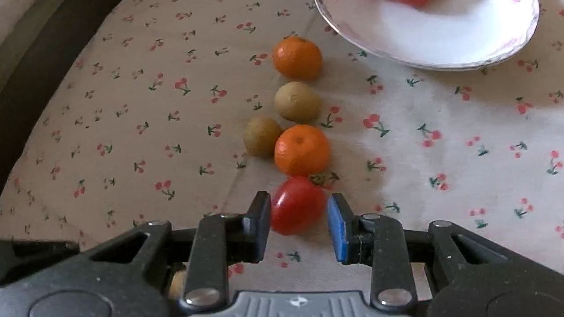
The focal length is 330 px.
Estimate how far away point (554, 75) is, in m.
0.20
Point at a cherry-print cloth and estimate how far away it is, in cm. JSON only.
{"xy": [525, 151], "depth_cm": 18.0}
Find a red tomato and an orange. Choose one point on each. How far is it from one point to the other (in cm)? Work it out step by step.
Red tomato: pixel (298, 202), depth ≈ 14.7 cm
Orange: pixel (303, 151), depth ≈ 19.2 cm
Difference across the image ≈ 2.0 cm
Depth difference = 19.2 − 14.7 = 4.5 cm
Distance = √(difference across the image² + depth difference²) = √(2.0² + 4.5²) = 4.9 cm
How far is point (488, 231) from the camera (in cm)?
16.6
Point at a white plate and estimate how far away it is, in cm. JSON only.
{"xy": [474, 26], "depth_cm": 22.9}
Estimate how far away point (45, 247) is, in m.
0.13
